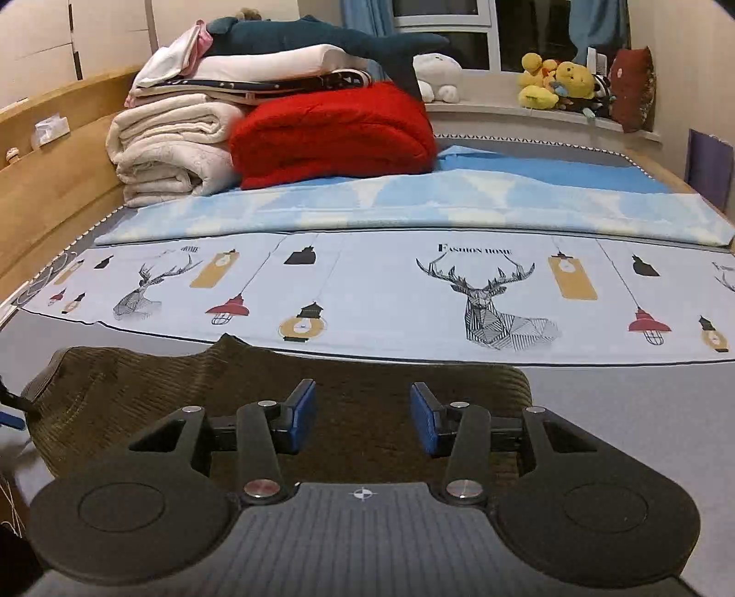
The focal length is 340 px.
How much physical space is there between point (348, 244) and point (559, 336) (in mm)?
385

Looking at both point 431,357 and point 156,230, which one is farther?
point 156,230

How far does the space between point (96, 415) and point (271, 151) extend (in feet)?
2.589

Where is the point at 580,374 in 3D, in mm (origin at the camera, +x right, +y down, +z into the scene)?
(242, 72, 322)

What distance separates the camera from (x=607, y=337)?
35.3 centimetres

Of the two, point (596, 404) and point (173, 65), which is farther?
point (173, 65)

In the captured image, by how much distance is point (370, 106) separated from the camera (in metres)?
0.755

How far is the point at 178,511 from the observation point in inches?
1.81

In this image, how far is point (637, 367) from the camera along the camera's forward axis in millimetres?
308

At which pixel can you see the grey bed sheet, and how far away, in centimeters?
(643, 404), 26.9 centimeters

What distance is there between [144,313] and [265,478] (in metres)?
0.587

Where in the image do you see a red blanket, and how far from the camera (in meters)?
[336,133], 0.790 meters

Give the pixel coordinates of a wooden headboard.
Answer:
(46,184)

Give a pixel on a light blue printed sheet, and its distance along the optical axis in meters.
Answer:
(398, 205), 0.712 meters

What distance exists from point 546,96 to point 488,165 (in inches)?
21.64

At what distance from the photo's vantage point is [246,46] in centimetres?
84.5

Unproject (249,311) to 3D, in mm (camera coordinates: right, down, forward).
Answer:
(-167, 3, 488)

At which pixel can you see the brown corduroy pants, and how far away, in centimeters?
(368, 381), 28.7 centimeters

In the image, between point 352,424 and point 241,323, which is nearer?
point 352,424

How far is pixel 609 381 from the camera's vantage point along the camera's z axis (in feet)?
0.997

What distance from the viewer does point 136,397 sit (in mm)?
329

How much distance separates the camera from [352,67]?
0.862 metres
